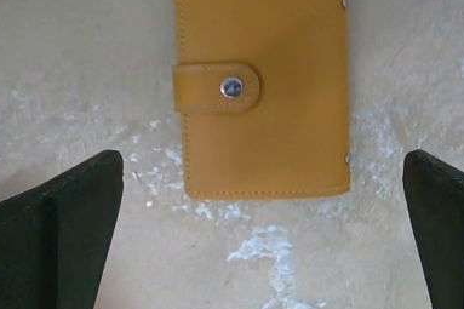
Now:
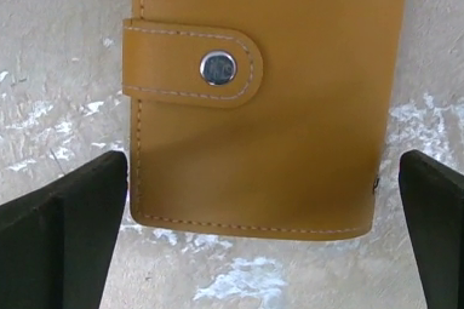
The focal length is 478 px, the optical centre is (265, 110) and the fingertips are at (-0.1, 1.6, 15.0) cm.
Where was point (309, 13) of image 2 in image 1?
[285, 48]
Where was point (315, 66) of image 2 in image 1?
[293, 80]
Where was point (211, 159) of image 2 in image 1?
[232, 147]
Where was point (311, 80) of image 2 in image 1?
[291, 90]
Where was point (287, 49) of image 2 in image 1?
[274, 71]
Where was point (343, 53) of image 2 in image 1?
[309, 72]
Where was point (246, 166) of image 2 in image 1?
[255, 150]
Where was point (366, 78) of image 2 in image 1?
[328, 85]
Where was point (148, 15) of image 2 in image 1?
[186, 60]
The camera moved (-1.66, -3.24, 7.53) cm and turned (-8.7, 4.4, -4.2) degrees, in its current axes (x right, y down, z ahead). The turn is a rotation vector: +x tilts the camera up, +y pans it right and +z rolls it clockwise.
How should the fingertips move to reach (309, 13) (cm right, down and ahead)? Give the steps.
Same point in image 1: (285, 48)
Lens distortion: small
Corrected for the turn = (285, 48) rotated by (8.7, -4.4, 4.2) degrees = (256, -27)
Disparity in x = 256 − 309 = -53 px
Pixels from centre = 256 − 265 = -9 px
Depth = (focal length × move right − pixels from centre × move ahead) / disparity = (478 × (-1.66) − (-9) × 7.53) / (-53) = (-793.48 − (-67.77)) / (-53) = -725.71 / (-53) = 13.7 cm
Right of the camera = (x − centre x) × depth / focal length = (309 − 265) × 13.7 / 478 = 1.3 cm
Down from the camera = (y − centre y) × depth / focal length = (13 − 110) × 13.7 / 478 = -2.8 cm
Offset = (right, down, depth) − fingertips = (1.3, -2.8, 13.7) − (-0.1, 1.6, 15.0) = (1.4, -4.4, -1.3) cm
Is that point where the fingertips would close? no
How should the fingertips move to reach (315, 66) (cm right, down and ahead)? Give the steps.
Same point in image 1: (293, 80)
Lens distortion: small
Corrected for the turn = (293, 80) rotated by (8.7, -4.4, 4.2) degrees = (261, 7)
Disparity in y = 7 − 66 = -59 px
Pixels from centre = 7 − 110 = -103 px
Depth = (focal length × move down − pixels from centre × move ahead) / disparity = (478 × (-3.24) − (-103) × 7.53) / (-59) = (-1548.72 − (-775.59)) / (-59) = -773.13 / (-59) = 13.1 cm
Right of the camera = (x − centre x) × depth / focal length = (315 − 265) × 13.1 / 478 = 1.4 cm
Down from the camera = (y − centre y) × depth / focal length = (66 − 110) × 13.1 / 478 = -1.2 cm
Offset = (right, down, depth) − fingertips = (1.4, -1.2, 13.1) − (-0.1, 1.6, 15.0) = (1.5, -2.8, -1.9) cm
Is that point where the fingertips would close? no
